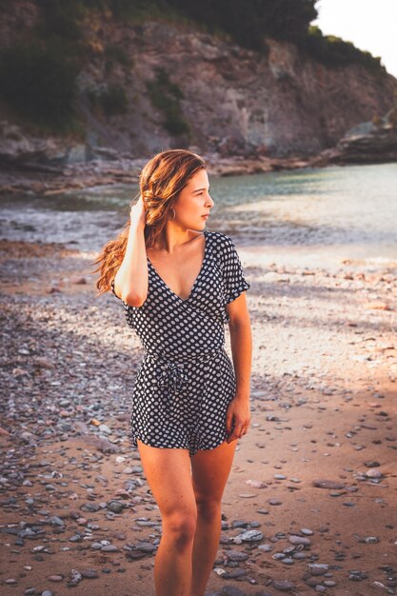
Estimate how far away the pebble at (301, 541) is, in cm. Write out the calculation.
Endpoints: (288, 539), (310, 543)
Real size: about 12.4 cm
Size in pixels = sqrt((310 - 288)^2 + (543 - 539)^2) = 22 px
Focal length: about 670 px
Depth = focal length * real size / size in pixels = 670 * 12.4 / 22 = 377.6 cm
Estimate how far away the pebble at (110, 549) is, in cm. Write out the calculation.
Endpoints: (101, 550), (119, 550)
Real size: about 9.6 cm
Size in pixels = 119 - 101 = 18 px
Depth = focal length * real size / size in pixels = 670 * 9.6 / 18 = 357.3 cm
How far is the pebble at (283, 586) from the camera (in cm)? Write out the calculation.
Endpoints: (272, 585), (294, 587)
Real size: about 10.8 cm
Size in pixels = sqrt((294 - 272)^2 + (587 - 585)^2) = 22 px
Depth = focal length * real size / size in pixels = 670 * 10.8 / 22 = 328.9 cm
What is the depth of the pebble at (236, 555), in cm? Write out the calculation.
Endpoints: (224, 555), (248, 555)
Real size: about 12.4 cm
Size in pixels = 248 - 224 = 24 px
Depth = focal length * real size / size in pixels = 670 * 12.4 / 24 = 346.2 cm
